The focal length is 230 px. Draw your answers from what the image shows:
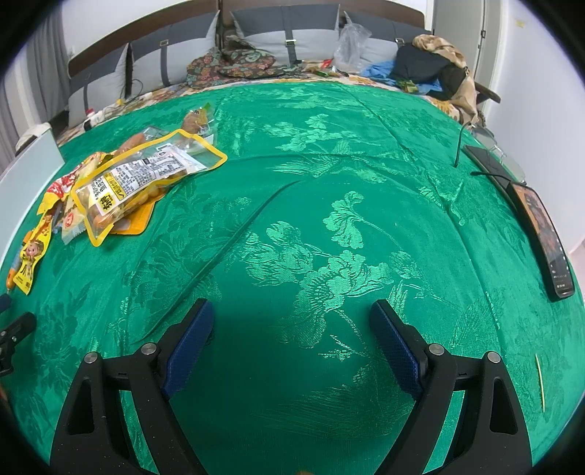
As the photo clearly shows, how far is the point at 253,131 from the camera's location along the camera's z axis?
9.66 inches

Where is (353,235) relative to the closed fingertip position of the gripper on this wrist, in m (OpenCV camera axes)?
(0.041, -0.041, 0.017)

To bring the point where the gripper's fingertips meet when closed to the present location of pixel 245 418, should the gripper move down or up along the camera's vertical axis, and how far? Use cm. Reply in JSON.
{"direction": "down", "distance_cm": 4.7}

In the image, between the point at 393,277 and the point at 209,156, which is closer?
the point at 393,277

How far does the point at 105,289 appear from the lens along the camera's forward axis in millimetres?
120

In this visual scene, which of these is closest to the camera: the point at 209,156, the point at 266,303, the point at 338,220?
the point at 266,303

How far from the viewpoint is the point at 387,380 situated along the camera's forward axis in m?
0.091

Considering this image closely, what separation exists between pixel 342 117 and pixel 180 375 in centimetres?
32.7

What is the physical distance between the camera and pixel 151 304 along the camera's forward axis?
11.5 cm

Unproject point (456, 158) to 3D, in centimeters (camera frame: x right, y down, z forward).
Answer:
(21.7, -10.9, 22.1)

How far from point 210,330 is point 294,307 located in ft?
0.151

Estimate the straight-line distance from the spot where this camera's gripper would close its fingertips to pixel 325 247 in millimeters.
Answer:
41

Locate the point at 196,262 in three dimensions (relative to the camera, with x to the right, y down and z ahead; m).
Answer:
(-0.060, 0.013, 0.134)

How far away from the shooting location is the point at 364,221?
0.505 feet

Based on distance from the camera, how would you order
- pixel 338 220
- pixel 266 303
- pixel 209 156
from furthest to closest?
pixel 209 156 → pixel 338 220 → pixel 266 303

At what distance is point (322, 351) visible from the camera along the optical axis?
102 mm

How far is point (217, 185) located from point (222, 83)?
811 millimetres

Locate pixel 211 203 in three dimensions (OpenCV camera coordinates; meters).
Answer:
(-0.061, -0.030, 0.166)

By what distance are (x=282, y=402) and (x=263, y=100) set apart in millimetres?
399

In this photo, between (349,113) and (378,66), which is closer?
(349,113)

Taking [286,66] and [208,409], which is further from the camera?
[286,66]

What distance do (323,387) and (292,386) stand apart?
1.5 cm

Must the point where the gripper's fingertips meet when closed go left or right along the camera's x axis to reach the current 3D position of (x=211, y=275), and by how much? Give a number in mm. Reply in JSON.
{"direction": "left", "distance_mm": 49}

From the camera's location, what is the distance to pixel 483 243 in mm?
141

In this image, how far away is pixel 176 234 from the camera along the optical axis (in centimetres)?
14.9

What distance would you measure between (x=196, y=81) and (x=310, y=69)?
1.672 ft

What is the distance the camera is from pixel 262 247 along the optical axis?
5.55 inches
